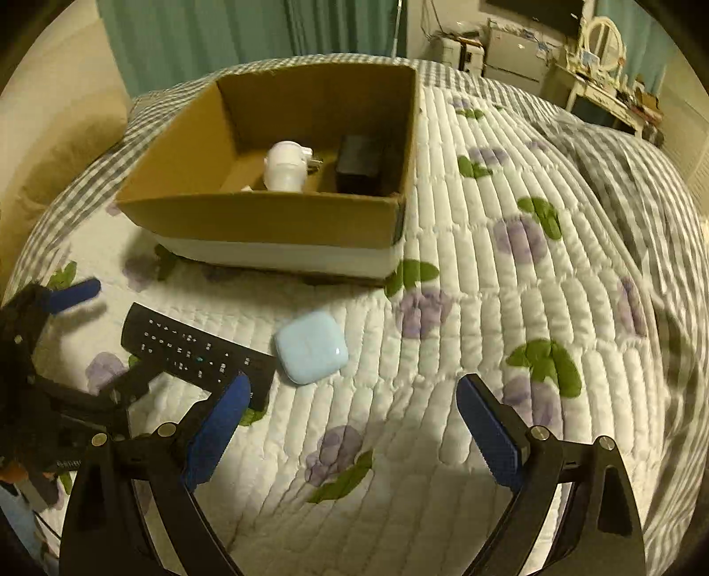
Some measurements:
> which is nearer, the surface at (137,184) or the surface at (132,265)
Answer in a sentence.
Checking the surface at (137,184) against the surface at (132,265), the one with less depth is the surface at (137,184).
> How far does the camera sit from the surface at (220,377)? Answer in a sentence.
The estimated depth of the surface at (220,377) from the camera is 18.1 cm.
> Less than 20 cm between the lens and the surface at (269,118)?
no
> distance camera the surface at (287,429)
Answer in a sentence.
The camera is separated from the surface at (287,429) by 17.5 cm.
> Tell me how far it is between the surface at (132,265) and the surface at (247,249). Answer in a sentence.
Measured point to point, the surface at (132,265) and the surface at (247,249) are 15.7 cm apart.
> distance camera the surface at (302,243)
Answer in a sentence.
The estimated depth of the surface at (302,243) from the camera is 17.1 cm.
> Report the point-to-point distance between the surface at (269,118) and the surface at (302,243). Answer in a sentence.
Taking depth into account, the surface at (269,118) and the surface at (302,243) are 21.0 cm apart.
